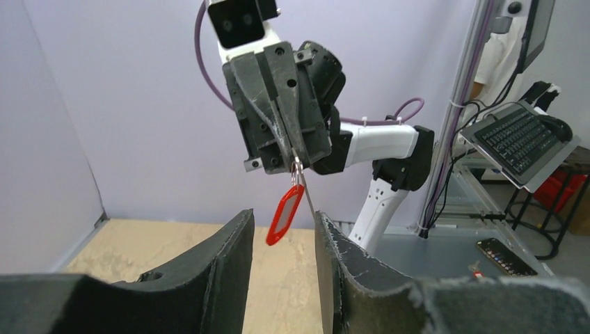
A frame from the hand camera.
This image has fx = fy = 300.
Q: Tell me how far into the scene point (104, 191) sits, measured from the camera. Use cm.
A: I'd say 96.6 centimeters.
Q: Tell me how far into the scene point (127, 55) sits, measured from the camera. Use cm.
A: I'd say 74.8 centimeters.
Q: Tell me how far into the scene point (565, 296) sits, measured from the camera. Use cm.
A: I'd say 3.3 centimeters.
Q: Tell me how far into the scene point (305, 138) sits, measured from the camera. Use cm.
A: I'd say 25.2 centimeters.
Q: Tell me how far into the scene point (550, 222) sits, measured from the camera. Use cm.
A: I'd say 208.6 centimeters.
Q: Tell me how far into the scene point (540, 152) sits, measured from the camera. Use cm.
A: I'd say 72.8 centimeters.
